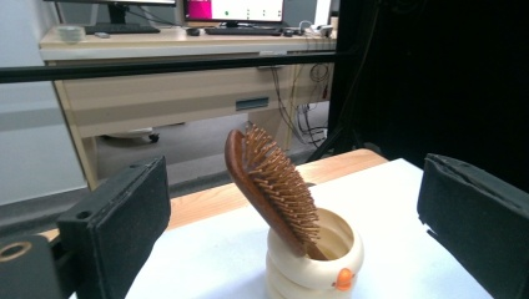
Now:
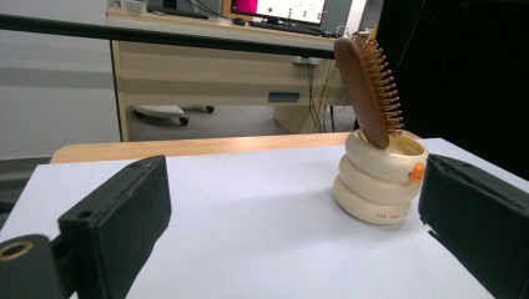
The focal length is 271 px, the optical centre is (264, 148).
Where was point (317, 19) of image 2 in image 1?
[278, 16]
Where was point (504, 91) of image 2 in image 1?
[470, 79]
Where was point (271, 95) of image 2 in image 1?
[238, 104]
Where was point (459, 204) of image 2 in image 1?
on the gripper
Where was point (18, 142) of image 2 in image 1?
out of view
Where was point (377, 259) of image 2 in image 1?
out of view
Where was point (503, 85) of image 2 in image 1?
[468, 73]
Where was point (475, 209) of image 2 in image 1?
on the gripper
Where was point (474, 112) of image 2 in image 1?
[443, 102]
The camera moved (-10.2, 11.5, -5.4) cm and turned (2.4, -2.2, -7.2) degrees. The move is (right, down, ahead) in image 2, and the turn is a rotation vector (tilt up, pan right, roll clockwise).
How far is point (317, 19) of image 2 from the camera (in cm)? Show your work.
In image 1: (278, 16)
Lens distortion: small
Corrected for the turn = (278, 16) rotated by (-2.4, 2.2, 7.2) degrees = (304, 33)
Disparity in y = 33 - 19 = 14 px
Pixels from centre = 33 - 148 = -115 px
Depth = (focal length * move down - pixels from centre * move ahead) / disparity = (271 * 11.5 - (-115) * (-5.4)) / 14 = (3116.5 - 621) / 14 = 2495.5 / 14 = 178.2 cm
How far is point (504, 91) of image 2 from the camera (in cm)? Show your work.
In image 1: (470, 79)
Lens distortion: small
Corrected for the turn = (470, 79) rotated by (-2.4, 2.2, 7.2) degrees = (492, 116)
Disparity in y = 116 - 91 = 25 px
Pixels from centre = 116 - 148 = -32 px
Depth = (focal length * move down - pixels from centre * move ahead) / disparity = (271 * 11.5 - (-32) * (-5.4)) / 25 = (3116.5 - 172.8) / 25 = 2943.7 / 25 = 117.7 cm
